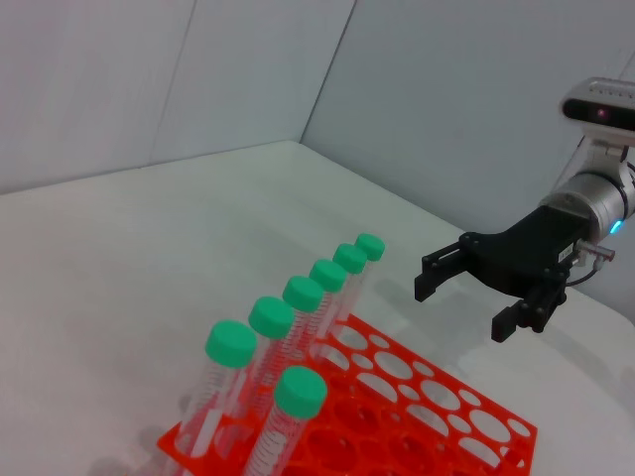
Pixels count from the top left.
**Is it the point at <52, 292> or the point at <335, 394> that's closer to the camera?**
The point at <335, 394>

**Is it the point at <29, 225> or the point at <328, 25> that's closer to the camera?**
The point at <29, 225>

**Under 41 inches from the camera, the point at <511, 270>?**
Yep

